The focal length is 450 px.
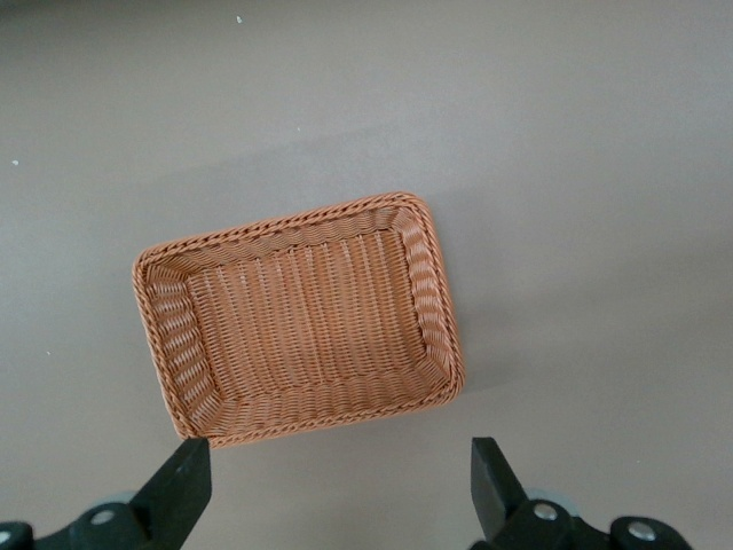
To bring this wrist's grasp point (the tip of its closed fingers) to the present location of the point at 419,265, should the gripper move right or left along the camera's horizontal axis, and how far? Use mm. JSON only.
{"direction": "right", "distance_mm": 67}

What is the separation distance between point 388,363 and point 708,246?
0.41 meters

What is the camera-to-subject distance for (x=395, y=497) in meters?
0.57

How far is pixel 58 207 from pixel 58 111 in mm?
117

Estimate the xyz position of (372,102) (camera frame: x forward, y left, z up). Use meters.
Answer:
(0.527, -0.003, 0.211)

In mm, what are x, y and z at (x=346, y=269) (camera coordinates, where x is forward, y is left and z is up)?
(542, 29, 12)

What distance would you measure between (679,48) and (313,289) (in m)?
0.51

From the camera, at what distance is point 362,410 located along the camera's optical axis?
1.647 feet

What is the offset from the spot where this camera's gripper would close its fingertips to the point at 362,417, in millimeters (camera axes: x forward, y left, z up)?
(336, -2, -93)

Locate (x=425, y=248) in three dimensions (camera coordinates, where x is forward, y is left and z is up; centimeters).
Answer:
(48.7, -6.1, 3.5)

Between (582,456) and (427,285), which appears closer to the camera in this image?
(427,285)

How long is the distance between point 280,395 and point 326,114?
0.35m

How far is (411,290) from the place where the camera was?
1.775 ft

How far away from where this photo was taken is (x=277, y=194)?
541mm

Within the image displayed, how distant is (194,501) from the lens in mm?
137

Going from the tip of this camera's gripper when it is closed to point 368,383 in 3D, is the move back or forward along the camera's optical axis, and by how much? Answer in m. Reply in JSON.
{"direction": "forward", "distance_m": 0.376}

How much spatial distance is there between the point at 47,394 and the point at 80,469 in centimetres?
10.9

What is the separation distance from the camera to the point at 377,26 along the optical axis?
0.52 m

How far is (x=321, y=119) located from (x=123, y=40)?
25.7 cm

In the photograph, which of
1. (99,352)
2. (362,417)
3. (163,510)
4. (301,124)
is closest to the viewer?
(163,510)

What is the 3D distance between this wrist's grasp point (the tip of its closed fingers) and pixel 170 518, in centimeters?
6.2

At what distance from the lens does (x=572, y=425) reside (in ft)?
1.83

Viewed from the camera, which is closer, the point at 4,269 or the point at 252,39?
the point at 252,39

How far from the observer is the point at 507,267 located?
54.1cm

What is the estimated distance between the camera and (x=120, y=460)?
58.2 cm

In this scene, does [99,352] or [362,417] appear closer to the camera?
[362,417]

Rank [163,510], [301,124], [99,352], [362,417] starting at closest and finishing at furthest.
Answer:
1. [163,510]
2. [362,417]
3. [301,124]
4. [99,352]
